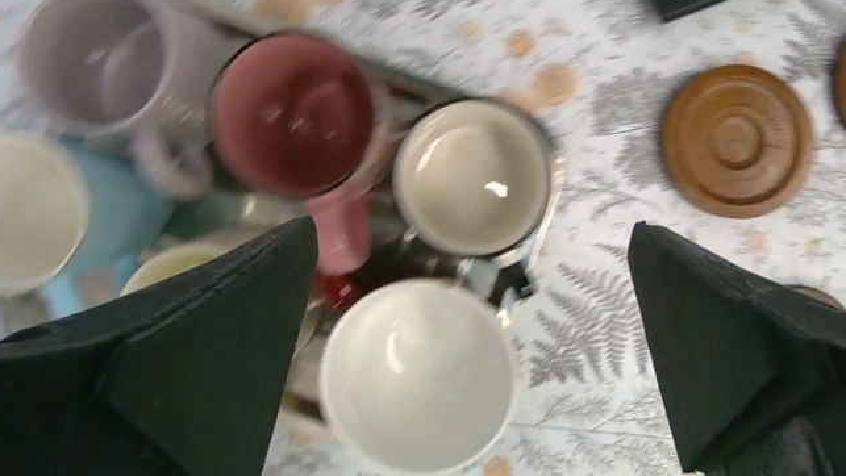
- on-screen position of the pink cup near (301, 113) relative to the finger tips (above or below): above
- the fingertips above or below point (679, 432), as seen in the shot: above
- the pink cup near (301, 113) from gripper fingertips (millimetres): 225
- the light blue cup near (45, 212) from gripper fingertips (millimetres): 278
